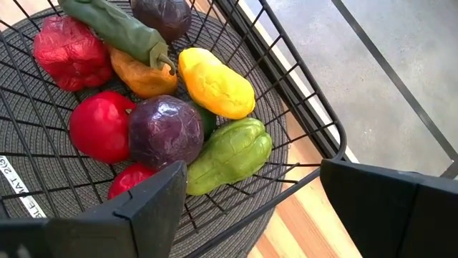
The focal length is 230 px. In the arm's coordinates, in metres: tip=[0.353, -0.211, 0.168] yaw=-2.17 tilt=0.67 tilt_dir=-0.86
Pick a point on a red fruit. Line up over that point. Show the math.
Red fruit: pixel (99, 117)
Spot straight below the gripper: (218, 183)
Offset right in the image ~ -0.111 m
Offset up in the image ~ 0.054 m
Image right, in the arm's axes = (cos(yaw), sin(yaw)) = (cos(-2.17), sin(-2.17)) = (-0.564, -0.826)
Image up, in the arm's axes = (-sin(yaw), cos(yaw)) = (0.826, -0.564)
Move = offset right * image right + offset up * image up = -0.111 * (-0.564, -0.826) + 0.054 * (0.826, -0.564) = (0.107, 0.061) m
Goal = tip + move = (0.353, -0.211) + (0.107, 0.061) = (0.460, -0.150) m
Distance to move = sqrt(0.107**2 + 0.061**2) = 0.123 m
Lined up before the move (within 0.02 m)? 0.123 >= 0.02, so no
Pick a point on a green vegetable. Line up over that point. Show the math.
Green vegetable: pixel (234, 155)
Spot straight below the gripper: (218, 183)
Offset right in the image ~ 0.013 m
Offset up in the image ~ 0.026 m
Image right, in the arm's axes = (cos(yaw), sin(yaw)) = (cos(-2.17), sin(-2.17)) = (-0.564, -0.826)
Image up, in the arm's axes = (-sin(yaw), cos(yaw)) = (0.826, -0.564)
Move = offset right * image right + offset up * image up = 0.013 * (-0.564, -0.826) + 0.026 * (0.826, -0.564) = (0.014, -0.025) m
Goal = tip + move = (0.353, -0.211) + (0.014, -0.025) = (0.367, -0.236) m
Distance to move = sqrt(0.014**2 + (-0.025)**2) = 0.029 m
Lined up before the move (within 0.02 m)? 0.029 >= 0.02, so no
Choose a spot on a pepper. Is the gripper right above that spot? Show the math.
Pepper: pixel (137, 39)
Spot straight below the gripper: (218, 183)
Offset right in the image ~ -0.082 m
Offset up in the image ~ 0.122 m
Image right, in the arm's axes = (cos(yaw), sin(yaw)) = (cos(-2.17), sin(-2.17)) = (-0.564, -0.826)
Image up, in the arm's axes = (-sin(yaw), cos(yaw)) = (0.826, -0.564)
Move = offset right * image right + offset up * image up = -0.082 * (-0.564, -0.826) + 0.122 * (0.826, -0.564) = (0.147, -0.001) m
Goal = tip + move = (0.353, -0.211) + (0.147, -0.001) = (0.500, -0.212) m
Distance to move = sqrt(0.147**2 + (-0.001)**2) = 0.147 m
Lined up (within 0.02 m)? 0.147 >= 0.02, so no
